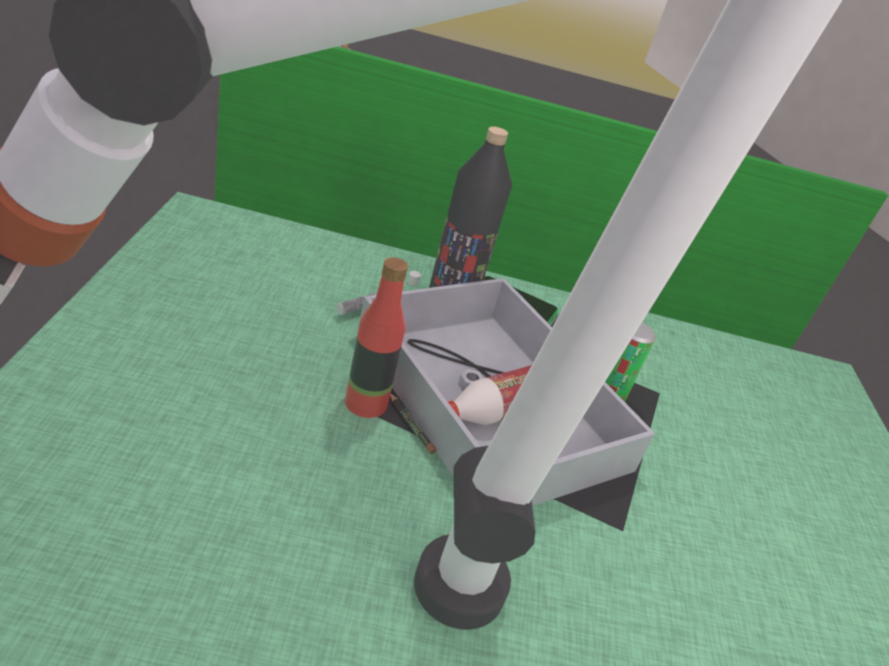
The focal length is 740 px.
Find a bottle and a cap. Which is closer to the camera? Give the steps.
Bottle: at (474, 214), depth ~ 115.3 cm
Cap: at (413, 278), depth ~ 129.4 cm
Compare the depths: 115.3 < 129.4
Answer: bottle
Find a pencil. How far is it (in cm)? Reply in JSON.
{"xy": [413, 425], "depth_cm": 100.8}
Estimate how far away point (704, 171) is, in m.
0.502
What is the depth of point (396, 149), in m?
1.531
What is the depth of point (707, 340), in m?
1.382
